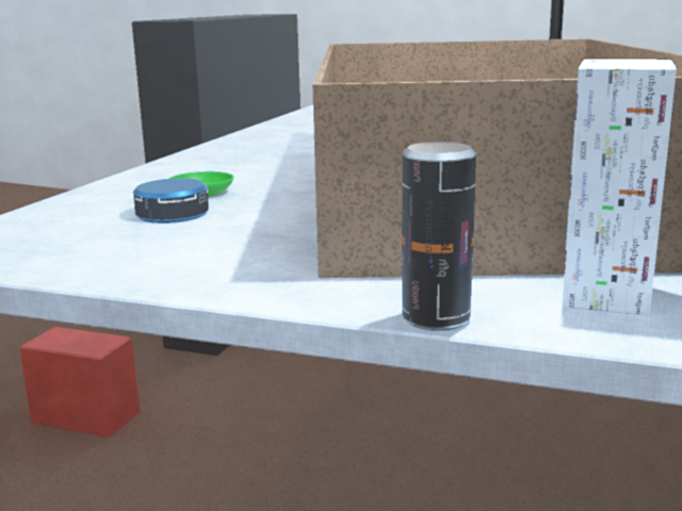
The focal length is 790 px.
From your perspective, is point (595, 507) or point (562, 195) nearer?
point (562, 195)

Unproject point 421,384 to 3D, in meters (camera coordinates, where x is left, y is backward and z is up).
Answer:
(-0.218, -2.138, -0.350)

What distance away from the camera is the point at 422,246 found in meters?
0.57

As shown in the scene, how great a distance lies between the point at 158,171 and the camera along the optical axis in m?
1.16

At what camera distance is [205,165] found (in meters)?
1.20

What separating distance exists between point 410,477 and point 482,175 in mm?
1190

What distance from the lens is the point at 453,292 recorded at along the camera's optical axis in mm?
577

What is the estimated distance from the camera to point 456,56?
1221mm

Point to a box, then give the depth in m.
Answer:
(617, 183), 0.586 m

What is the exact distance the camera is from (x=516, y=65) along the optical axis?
48.18 inches

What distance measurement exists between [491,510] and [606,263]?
1.13 meters

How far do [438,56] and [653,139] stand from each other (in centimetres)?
69.3

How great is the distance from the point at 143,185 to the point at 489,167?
43.2 centimetres

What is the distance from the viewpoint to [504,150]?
2.192ft

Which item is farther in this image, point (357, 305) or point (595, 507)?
point (595, 507)

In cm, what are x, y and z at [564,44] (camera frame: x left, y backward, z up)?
(-34.3, -121.3, 32.5)

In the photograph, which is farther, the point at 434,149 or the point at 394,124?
the point at 394,124

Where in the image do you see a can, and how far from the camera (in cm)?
(171, 200), 87.9 cm

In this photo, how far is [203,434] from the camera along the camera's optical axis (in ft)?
6.28
